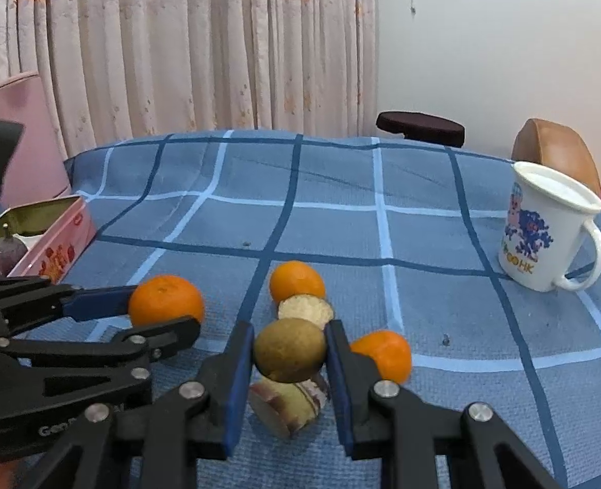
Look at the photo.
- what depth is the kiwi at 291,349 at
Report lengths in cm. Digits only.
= 10.3
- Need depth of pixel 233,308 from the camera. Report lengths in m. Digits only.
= 0.223
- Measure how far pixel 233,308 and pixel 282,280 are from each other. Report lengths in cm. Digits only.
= 4.5
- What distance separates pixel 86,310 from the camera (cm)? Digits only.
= 14.9
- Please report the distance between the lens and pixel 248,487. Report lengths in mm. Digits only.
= 116
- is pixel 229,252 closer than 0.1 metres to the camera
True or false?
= false
